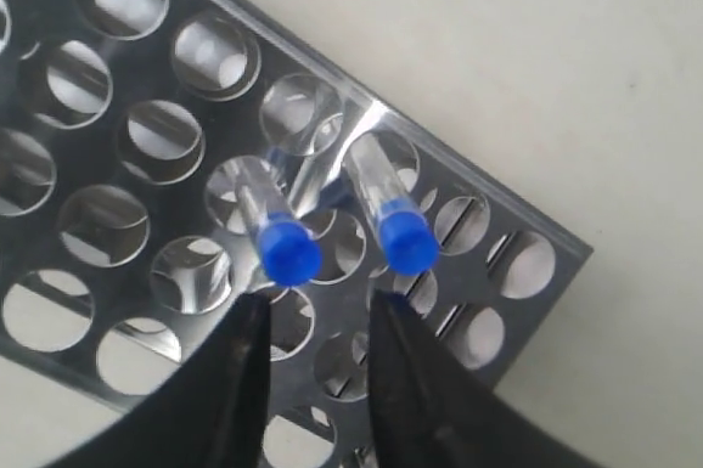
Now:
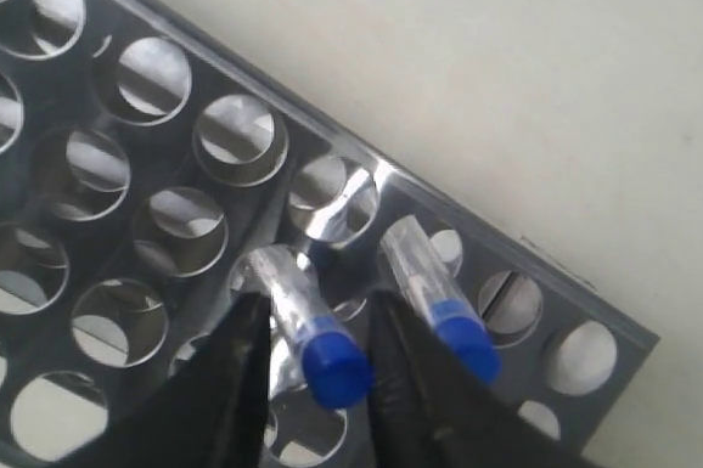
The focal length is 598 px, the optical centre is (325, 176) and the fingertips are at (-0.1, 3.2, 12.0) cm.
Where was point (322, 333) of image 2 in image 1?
[278, 223]
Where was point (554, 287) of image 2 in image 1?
[500, 201]
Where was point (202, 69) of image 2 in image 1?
out of view
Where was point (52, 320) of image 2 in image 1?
[40, 221]
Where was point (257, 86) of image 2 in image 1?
[231, 6]
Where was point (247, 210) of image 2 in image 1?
[222, 123]
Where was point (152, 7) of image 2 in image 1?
out of view
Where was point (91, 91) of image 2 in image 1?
[74, 6]
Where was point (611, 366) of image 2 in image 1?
[549, 274]
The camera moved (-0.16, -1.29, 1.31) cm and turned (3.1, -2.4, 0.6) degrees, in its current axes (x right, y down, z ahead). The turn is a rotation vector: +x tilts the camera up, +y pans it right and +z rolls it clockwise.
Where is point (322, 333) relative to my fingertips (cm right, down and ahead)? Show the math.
Match in image 1: (278, 223)
Lens distortion: small
With the camera's turn undone = (278, 223) rotated by (-3.1, 2.4, -0.6) degrees = (304, 256)
Parallax in y = 256 - 333 = -77 px
Pixels from centre = 256 - 176 = 80 px
Depth = (focal length * move down - pixels from centre * move ahead) / parallax = (598 * (-1.29) - 80 * 1.31) / (-77) = (-771.42 - 104.8) / (-77) = -876.22 / (-77) = 11.4 cm
Right of the camera = (x - centre x) * depth / focal length = (322 - 325) * 11.4 / 598 = -0.1 cm
Down from the camera = (y - centre y) * depth / focal length = (333 - 176) * 11.4 / 598 = 3.0 cm
Offset = (right, down, depth) - fingertips = (-0.1, 3.0, 11.4) - (-0.1, 3.2, 12.0) = (0.0, -0.2, -0.6) cm
Would closing now pinch that exact spot? yes
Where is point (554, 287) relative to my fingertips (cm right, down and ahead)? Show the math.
Match in image 1: (500, 201)
Lens distortion: small
With the camera's turn undone = (500, 201) rotated by (-3.1, 2.4, -0.6) degrees = (529, 232)
Parallax in y = 232 - 287 = -55 px
Pixels from centre = 232 - 176 = 56 px
Depth = (focal length * move down - pixels from centre * move ahead) / parallax = (598 * (-1.29) - 56 * 1.31) / (-55) = (-771.42 - 73.36) / (-55) = -844.78 / (-55) = 15.4 cm
Right of the camera = (x - centre x) * depth / focal length = (554 - 325) * 15.4 / 598 = 5.9 cm
Down from the camera = (y - centre y) * depth / focal length = (287 - 176) * 15.4 / 598 = 2.9 cm
Offset = (right, down, depth) - fingertips = (5.9, 2.9, 15.4) - (-0.1, 3.2, 12.0) = (6.0, -0.3, 3.4) cm
Would closing now pinch that exact spot? no
